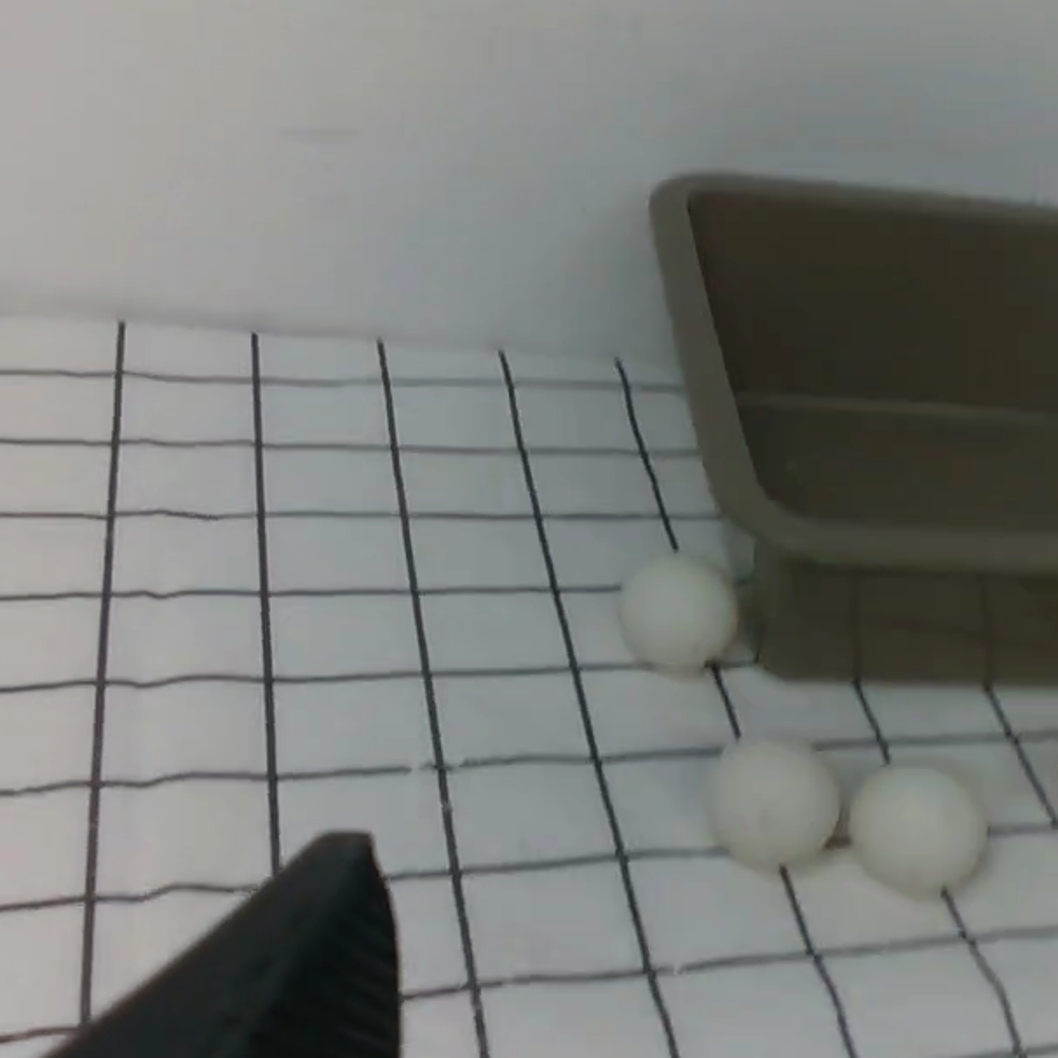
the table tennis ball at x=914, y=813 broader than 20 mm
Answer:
yes
